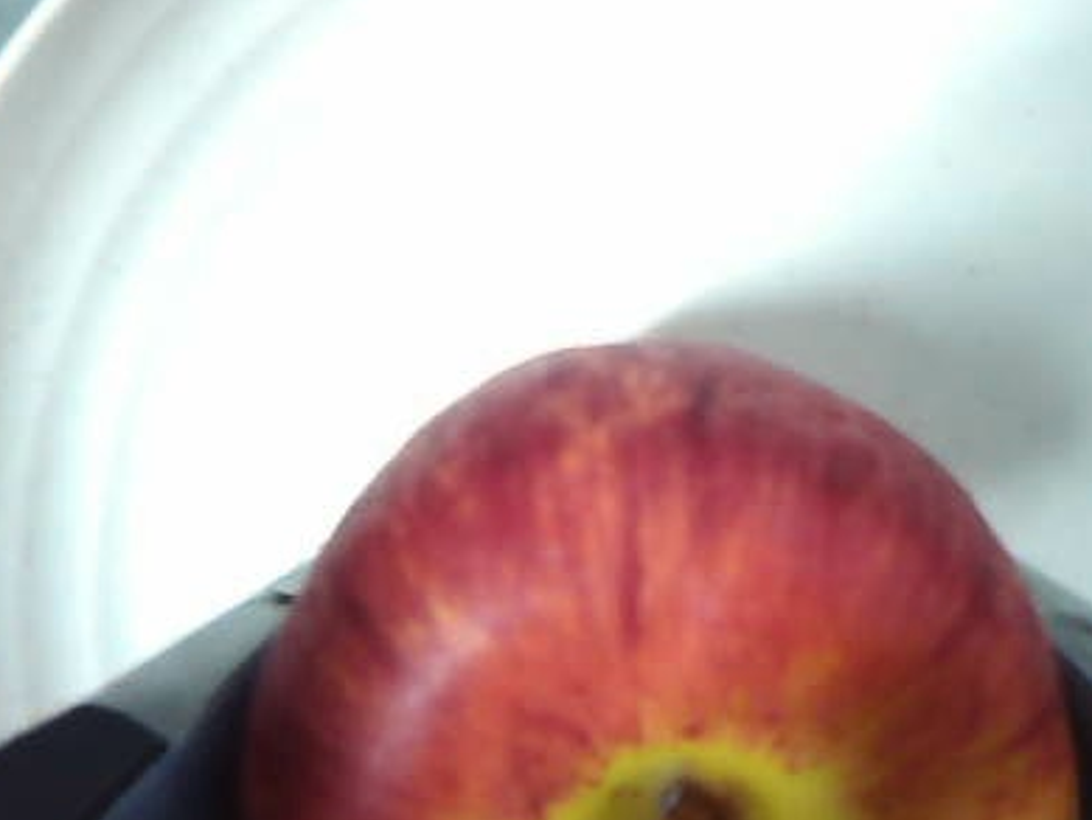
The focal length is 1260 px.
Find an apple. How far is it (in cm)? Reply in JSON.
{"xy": [658, 641], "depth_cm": 8.5}
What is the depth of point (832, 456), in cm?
9.3
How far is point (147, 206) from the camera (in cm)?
14.2
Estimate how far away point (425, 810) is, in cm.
8.5
